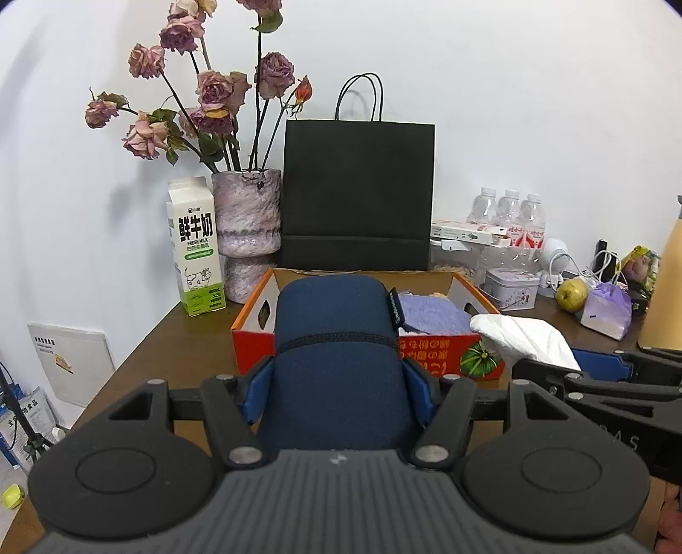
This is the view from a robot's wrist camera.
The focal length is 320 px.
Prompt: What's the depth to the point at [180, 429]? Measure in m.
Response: Around 0.272 meters

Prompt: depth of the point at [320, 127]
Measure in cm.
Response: Around 48.3 centimeters

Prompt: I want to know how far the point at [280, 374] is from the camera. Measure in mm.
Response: Around 130 millimeters

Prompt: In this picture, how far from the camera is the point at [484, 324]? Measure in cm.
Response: Around 17.6 centimeters

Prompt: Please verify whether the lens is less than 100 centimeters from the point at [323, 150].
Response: Yes

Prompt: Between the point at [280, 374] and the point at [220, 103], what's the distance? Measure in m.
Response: Around 0.400 meters

